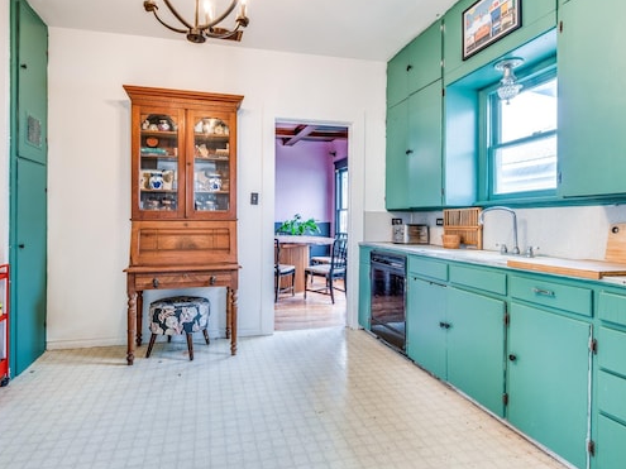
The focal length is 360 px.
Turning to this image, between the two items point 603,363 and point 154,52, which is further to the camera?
point 154,52

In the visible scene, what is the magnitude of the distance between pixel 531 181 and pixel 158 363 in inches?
124

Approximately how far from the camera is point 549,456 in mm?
1882

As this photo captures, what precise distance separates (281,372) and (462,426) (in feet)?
4.13

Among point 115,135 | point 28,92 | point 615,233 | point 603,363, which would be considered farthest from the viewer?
point 115,135

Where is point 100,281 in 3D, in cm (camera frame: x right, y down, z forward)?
(-192, 42, 314)

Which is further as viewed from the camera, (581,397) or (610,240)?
(610,240)

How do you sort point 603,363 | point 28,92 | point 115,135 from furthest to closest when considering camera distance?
point 115,135 > point 28,92 > point 603,363

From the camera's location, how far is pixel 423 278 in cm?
289

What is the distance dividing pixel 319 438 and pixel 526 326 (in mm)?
1236

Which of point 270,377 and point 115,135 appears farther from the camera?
point 115,135

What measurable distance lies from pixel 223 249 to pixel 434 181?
196 cm

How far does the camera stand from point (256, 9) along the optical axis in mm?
2874

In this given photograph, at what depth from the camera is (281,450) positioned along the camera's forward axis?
1825 mm

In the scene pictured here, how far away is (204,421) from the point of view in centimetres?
205

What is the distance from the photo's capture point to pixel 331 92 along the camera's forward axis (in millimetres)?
3823

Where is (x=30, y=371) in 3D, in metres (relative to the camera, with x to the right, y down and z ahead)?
(-2.11, 1.02, 2.57)

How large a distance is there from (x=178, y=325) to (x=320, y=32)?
2818 mm

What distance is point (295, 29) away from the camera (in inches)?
127

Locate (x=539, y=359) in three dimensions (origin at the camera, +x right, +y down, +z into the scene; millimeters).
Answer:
(1123, 627, 1925)

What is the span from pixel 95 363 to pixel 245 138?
237 cm

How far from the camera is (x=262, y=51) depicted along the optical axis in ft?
11.7

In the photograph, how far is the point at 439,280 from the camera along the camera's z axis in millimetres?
2700
